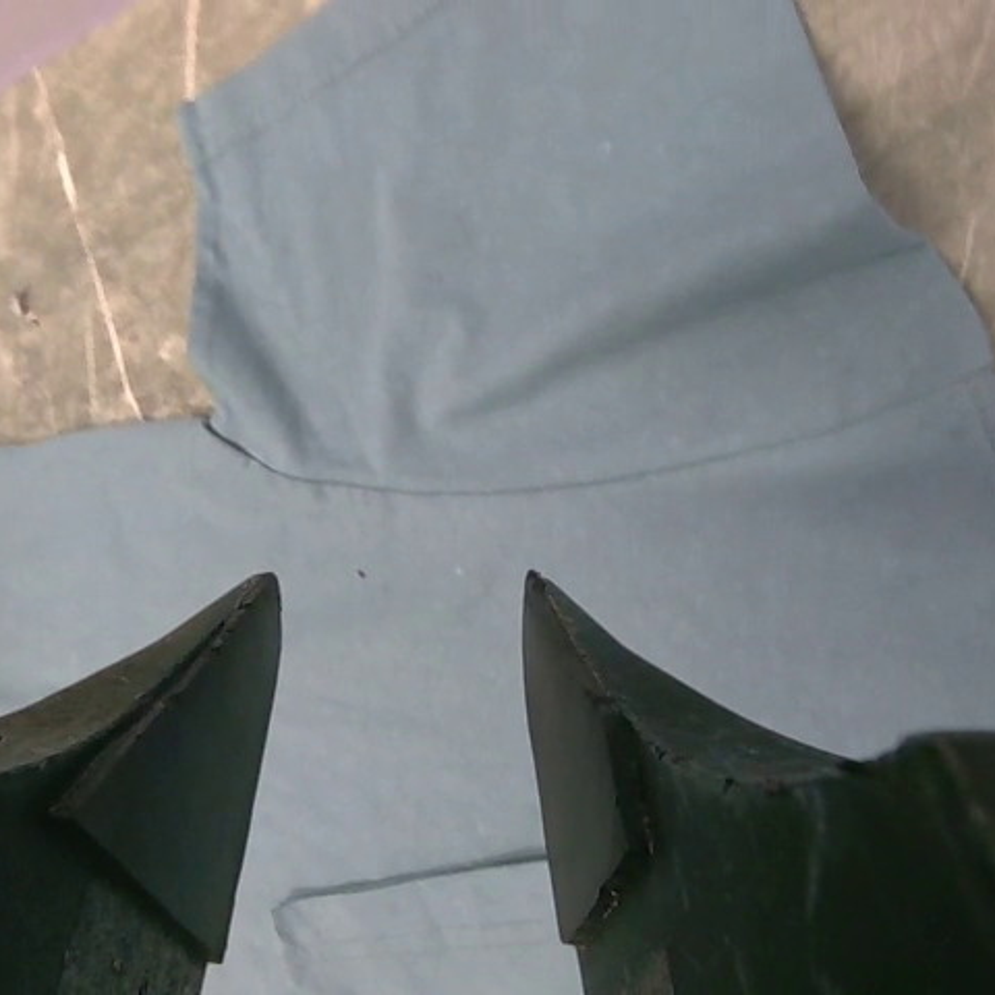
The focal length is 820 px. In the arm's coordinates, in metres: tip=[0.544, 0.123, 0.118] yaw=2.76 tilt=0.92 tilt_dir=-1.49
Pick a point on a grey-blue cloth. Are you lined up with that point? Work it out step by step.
Grey-blue cloth: at (560, 299)
Spot straight below the gripper: (589, 532)
Error right in the image ≈ -0.009 m
Error up in the image ≈ 0.065 m
Image right, in the arm's axes = (cos(yaw), sin(yaw)) = (cos(2.76), sin(2.76)) = (-0.928, 0.372)
Image up, in the arm's axes = (-sin(yaw), cos(yaw)) = (-0.372, -0.928)
Move = error right * image right + error up * image up = -0.009 * (-0.928, 0.372) + 0.065 * (-0.372, -0.928) = (-0.016, -0.064) m
New position = tip + move = (0.544, 0.123) + (-0.016, -0.064) = (0.528, 0.059) m
Length of the move = sqrt((-0.016)^2 + (-0.064)^2) = 0.066 m
Lined up (within 0.02 m)? 0.066 >= 0.02, so no
